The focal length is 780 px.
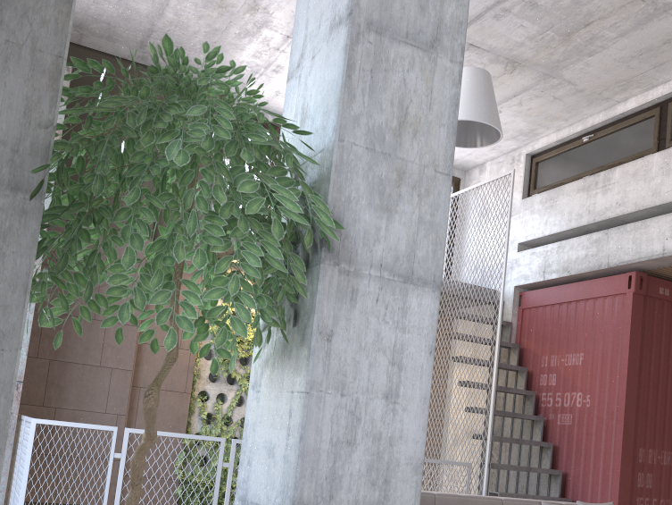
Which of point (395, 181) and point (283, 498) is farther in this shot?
point (395, 181)

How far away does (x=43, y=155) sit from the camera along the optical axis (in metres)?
1.95

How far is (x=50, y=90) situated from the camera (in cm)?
199

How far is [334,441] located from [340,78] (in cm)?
105

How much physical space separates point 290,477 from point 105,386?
694 centimetres

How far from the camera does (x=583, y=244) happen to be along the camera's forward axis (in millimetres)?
8888

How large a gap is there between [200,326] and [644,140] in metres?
7.27

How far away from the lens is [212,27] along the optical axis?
8398mm

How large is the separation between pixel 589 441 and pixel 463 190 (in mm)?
3301

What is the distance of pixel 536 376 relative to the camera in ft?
30.4

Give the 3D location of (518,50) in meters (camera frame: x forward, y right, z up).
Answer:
(8.08, 1.83, 1.99)

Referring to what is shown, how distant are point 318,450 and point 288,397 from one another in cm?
20

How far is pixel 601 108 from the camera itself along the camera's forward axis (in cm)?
907

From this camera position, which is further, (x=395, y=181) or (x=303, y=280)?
(x=395, y=181)

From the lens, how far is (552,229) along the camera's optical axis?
31.0 feet

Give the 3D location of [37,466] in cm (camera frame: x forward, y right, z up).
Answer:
(814, -316, -225)

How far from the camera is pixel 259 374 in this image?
2.52 meters

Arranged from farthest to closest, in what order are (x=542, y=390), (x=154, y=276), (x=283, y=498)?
(x=542, y=390) > (x=283, y=498) > (x=154, y=276)

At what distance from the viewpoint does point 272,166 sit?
219 cm

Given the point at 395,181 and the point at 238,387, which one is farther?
the point at 238,387

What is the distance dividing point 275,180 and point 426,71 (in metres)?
0.69

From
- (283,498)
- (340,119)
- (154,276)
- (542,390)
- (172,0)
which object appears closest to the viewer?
(154,276)

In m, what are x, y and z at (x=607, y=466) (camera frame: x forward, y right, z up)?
(7.93, 2.85, -2.23)
